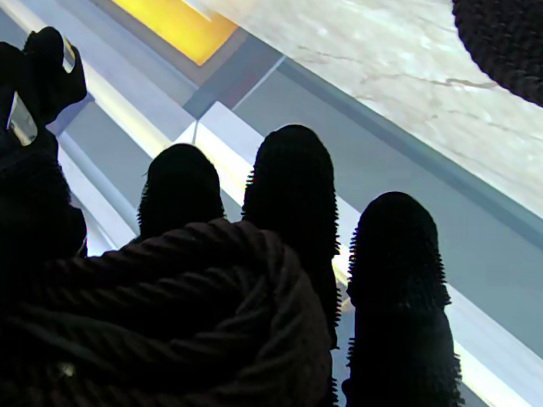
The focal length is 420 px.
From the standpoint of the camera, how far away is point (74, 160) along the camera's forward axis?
1.647 feet

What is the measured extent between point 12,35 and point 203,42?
1.091 ft

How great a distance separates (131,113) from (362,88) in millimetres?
269

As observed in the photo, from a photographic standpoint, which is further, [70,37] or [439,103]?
[70,37]

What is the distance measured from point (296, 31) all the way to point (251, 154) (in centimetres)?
12.8

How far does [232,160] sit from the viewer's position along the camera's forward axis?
45.8cm

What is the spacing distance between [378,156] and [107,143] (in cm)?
31.0

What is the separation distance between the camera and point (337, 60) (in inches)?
15.05

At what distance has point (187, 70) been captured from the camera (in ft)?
1.651

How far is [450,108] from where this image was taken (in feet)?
1.037

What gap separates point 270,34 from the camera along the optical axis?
1.473 feet

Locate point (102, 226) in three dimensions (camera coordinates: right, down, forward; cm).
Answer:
(-19.9, 2.7, 46.7)

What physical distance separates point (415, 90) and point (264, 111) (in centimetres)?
17.7

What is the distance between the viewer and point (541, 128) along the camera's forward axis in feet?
0.850

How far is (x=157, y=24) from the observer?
53.1 centimetres

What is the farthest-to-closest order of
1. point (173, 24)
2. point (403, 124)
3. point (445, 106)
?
point (173, 24), point (403, 124), point (445, 106)

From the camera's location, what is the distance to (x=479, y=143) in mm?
340

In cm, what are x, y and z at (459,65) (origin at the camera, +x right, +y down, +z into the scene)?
(9.9, -7.4, 25.6)

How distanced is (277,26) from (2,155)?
13.43 inches

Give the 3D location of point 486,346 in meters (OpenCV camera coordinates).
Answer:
(0.163, 0.112, 0.368)

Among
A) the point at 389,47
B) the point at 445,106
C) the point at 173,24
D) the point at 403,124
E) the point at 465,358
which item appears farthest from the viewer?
the point at 173,24

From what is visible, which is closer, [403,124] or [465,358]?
[465,358]

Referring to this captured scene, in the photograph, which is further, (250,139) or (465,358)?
(250,139)
